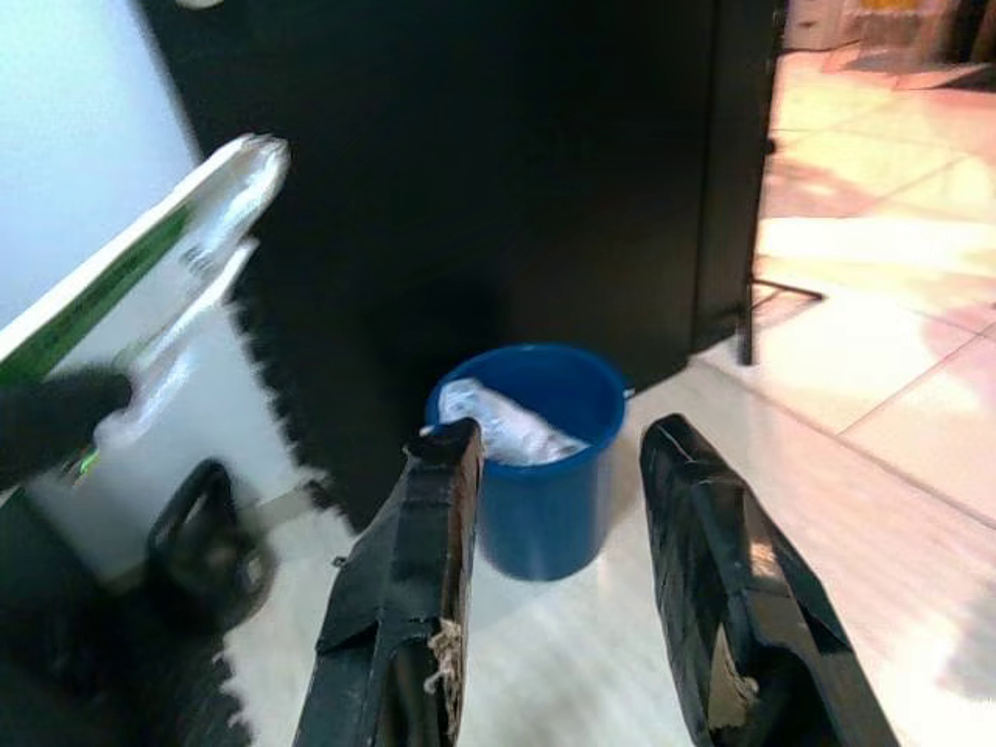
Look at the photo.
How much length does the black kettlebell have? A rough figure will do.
approximately 8in
